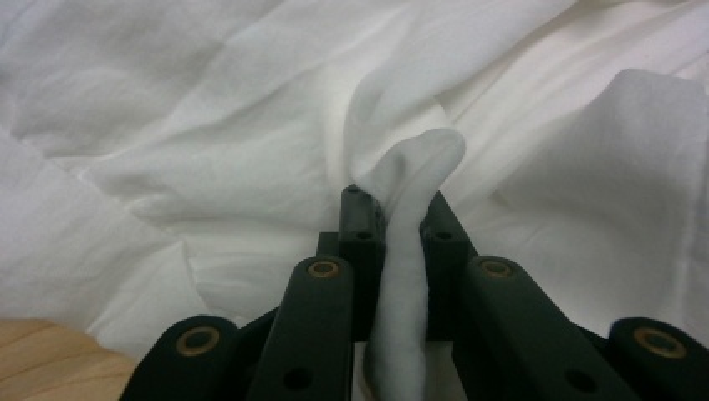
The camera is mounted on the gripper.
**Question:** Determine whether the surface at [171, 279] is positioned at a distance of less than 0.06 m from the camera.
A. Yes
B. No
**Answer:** B

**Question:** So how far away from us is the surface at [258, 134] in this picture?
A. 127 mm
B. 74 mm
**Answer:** A

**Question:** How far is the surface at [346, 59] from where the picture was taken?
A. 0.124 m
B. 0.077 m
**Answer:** A

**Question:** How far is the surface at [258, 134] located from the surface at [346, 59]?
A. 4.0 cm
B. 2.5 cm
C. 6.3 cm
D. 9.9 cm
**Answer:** A

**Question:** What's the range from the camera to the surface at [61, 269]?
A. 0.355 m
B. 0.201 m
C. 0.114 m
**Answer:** C

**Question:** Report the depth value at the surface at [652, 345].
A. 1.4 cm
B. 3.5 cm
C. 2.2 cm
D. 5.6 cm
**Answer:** D

